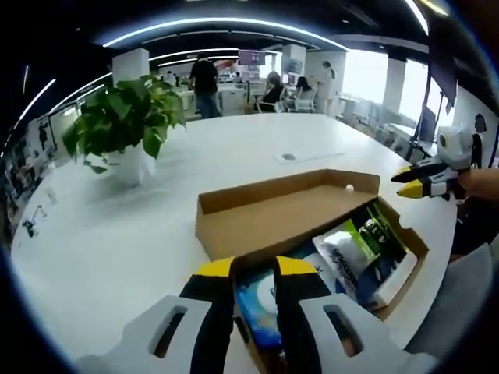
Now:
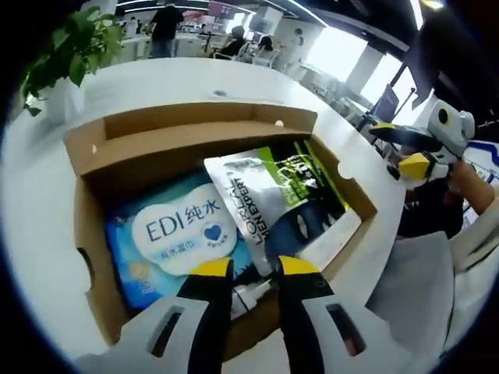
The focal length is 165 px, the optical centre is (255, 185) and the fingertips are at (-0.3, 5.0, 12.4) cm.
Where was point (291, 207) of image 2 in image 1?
[370, 261]
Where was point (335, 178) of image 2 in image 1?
[397, 229]
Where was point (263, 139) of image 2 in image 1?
[347, 214]
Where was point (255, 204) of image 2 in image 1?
[347, 265]
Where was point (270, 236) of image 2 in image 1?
[357, 285]
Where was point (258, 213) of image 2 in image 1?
[350, 271]
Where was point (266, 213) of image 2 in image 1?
[354, 269]
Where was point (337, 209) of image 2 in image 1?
[400, 253]
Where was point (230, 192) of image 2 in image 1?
[332, 259]
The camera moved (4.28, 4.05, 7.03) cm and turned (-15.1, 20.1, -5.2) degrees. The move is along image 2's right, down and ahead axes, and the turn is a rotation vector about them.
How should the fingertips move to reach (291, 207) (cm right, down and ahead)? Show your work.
Match in image 1: (370, 261)
Lens distortion: too large to triangulate
Depth by eye ~ 16.5 cm
Right of the camera = (x - centre x) * depth / focal length = (291 - 255) * 16.5 / 165 = 3.6 cm
Down from the camera = (y - centre y) * depth / focal length = (207 - 185) * 16.5 / 165 = 2.2 cm
From the fingertips = (right, down, depth) - fingertips = (3.6, 2.2, 16.5) - (-0.3, 5.0, 12.4) = (3.9, -2.8, 4.1) cm
Is that point where the fingertips would close? no
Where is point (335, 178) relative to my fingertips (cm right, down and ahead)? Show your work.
Match in image 1: (397, 229)
Lens distortion: too large to triangulate
Depth by eye ~ 21.6 cm
Right of the camera ~ 11.4 cm
Down from the camera ~ -1.0 cm
From the fingertips = (right, down, depth) - fingertips = (11.4, -1.0, 21.6) - (-0.3, 5.0, 12.4) = (11.7, -6.0, 9.2) cm
Is that point where the fingertips would close? no
